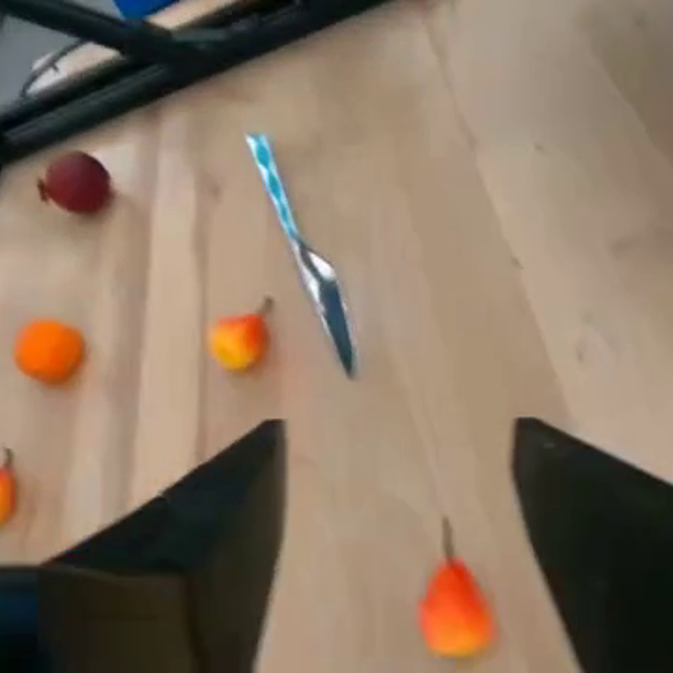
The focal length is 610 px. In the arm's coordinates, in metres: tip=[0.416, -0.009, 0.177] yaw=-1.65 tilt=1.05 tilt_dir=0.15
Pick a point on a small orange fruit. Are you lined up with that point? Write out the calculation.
Small orange fruit: pixel (453, 602)
Going straight down, the gripper lands at: (523, 630)
Gap right in the image ≈ -0.023 m
Gap up in the image ≈ 0.007 m
Image right, in the arm's axes = (cos(yaw), sin(yaw)) = (cos(-1.65), sin(-1.65)) = (-0.079, -0.997)
Image up, in the arm's axes = (-sin(yaw), cos(yaw)) = (0.997, -0.079)
Move = gap right * image right + gap up * image up = -0.023 * (-0.079, -0.997) + 0.007 * (0.997, -0.079) = (0.009, 0.022) m
Target = tip + move = (0.416, -0.009) + (0.009, 0.022) = (0.425, 0.013) m
Length of the move = sqrt(0.009^2 + 0.022^2) = 0.024 m
Lined up (within 0.02 m)? 0.024 >= 0.02, so no
